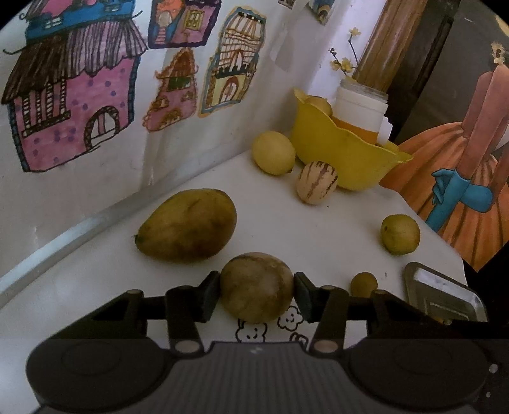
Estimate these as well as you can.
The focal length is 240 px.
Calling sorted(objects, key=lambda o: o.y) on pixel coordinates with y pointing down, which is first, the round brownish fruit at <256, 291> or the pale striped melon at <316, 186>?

the pale striped melon

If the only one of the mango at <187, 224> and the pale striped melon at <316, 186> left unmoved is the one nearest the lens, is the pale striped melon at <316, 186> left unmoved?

no

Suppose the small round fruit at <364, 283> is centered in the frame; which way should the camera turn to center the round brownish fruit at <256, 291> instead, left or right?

left

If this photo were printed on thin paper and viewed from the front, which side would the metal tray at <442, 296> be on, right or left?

right

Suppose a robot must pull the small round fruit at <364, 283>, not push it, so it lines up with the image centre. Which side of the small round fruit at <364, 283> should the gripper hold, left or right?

left

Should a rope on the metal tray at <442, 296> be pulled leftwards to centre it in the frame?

yes

